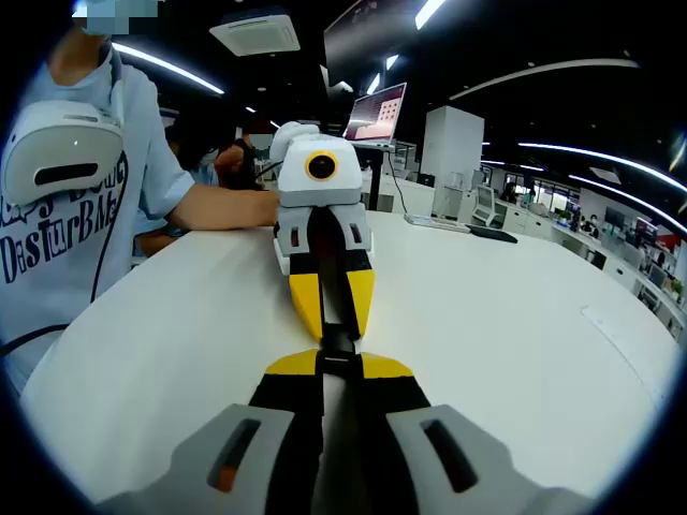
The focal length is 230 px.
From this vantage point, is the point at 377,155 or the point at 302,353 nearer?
the point at 302,353

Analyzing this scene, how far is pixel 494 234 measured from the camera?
0.48m

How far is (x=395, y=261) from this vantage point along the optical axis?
28.0 cm

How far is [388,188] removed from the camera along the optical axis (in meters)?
1.88

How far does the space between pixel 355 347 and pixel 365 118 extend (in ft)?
2.82

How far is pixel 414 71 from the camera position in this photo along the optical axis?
2.78 metres

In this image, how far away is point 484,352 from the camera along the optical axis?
0.13 metres

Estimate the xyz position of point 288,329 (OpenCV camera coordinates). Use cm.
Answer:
(-3.9, 5.2, 14.9)

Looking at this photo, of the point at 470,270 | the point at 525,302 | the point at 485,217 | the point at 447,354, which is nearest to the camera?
the point at 447,354

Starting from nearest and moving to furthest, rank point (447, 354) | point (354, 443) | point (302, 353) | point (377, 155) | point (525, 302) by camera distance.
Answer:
point (354, 443) → point (302, 353) → point (447, 354) → point (525, 302) → point (377, 155)

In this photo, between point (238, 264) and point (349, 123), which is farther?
point (349, 123)

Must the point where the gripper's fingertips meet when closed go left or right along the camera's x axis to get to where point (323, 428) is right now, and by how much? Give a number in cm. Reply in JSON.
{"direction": "left", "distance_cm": 2.1}

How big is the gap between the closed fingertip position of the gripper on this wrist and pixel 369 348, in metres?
0.01

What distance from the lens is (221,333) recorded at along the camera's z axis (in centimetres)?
13.4

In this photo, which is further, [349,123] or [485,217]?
[485,217]

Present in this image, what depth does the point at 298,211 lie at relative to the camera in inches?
8.26

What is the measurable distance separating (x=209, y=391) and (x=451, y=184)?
15.392 ft

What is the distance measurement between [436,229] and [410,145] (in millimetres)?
5567

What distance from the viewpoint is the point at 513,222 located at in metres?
2.18

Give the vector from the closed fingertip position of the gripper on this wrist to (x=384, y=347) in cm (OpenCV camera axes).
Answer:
(1.7, 0.6, 1.5)

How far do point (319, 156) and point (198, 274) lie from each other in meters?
0.17

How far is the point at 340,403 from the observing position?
0.10m

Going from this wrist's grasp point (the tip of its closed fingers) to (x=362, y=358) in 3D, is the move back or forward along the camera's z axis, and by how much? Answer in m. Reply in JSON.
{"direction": "back", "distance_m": 0.020}

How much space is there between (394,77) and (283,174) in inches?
179.29

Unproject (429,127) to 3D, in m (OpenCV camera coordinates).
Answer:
(1.977, -2.947, 4.273)

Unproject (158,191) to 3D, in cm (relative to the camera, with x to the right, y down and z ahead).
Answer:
(-29.0, -10.1, 25.5)

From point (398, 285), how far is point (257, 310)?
0.14 metres
